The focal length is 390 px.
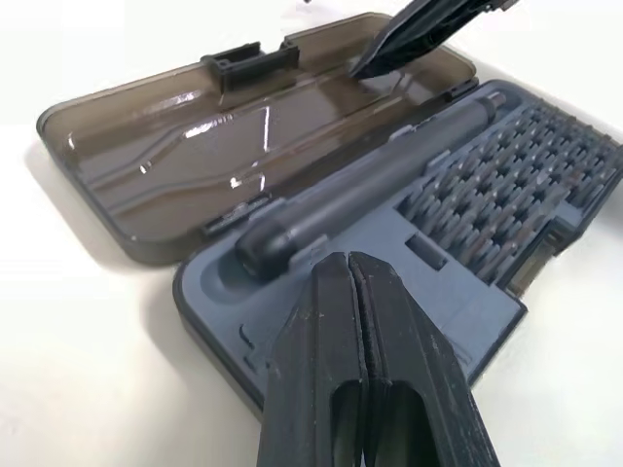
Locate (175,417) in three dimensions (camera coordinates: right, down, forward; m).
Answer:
(-0.034, 0.046, 0.097)

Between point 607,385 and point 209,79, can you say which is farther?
point 209,79

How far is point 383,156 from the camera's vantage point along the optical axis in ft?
0.478

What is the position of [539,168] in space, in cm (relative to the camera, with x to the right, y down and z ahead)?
(9.5, -2.8, 16.1)

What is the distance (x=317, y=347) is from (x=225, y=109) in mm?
148

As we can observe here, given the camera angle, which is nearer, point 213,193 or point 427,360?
point 427,360

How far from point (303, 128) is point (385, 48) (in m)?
0.060

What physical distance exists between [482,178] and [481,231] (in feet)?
0.090

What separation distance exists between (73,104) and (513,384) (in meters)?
0.192

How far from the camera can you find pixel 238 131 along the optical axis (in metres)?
0.174

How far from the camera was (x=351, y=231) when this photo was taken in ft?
0.428

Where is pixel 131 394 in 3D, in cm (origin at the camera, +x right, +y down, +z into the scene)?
(-4.6, 4.1, 9.9)

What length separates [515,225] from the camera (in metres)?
0.139

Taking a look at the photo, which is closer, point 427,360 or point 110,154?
point 427,360

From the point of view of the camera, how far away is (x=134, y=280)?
12.3 cm

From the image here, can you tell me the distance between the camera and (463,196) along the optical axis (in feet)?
0.471

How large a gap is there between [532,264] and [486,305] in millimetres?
34

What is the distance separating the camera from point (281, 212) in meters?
0.121

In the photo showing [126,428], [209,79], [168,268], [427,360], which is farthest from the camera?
[209,79]

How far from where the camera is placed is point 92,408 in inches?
3.80

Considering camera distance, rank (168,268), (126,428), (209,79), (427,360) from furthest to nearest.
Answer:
(209,79)
(168,268)
(126,428)
(427,360)

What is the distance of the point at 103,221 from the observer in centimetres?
13.0

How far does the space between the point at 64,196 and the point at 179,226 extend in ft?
0.141
